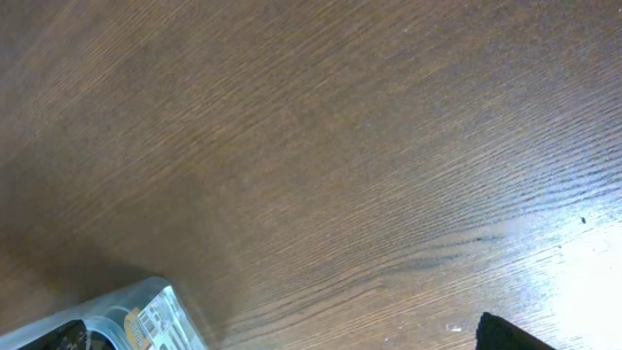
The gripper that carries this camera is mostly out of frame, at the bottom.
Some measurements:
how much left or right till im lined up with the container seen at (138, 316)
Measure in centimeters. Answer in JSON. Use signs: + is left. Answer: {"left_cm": 10.7}
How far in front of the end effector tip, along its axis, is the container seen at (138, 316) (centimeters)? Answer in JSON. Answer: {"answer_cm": 16.4}
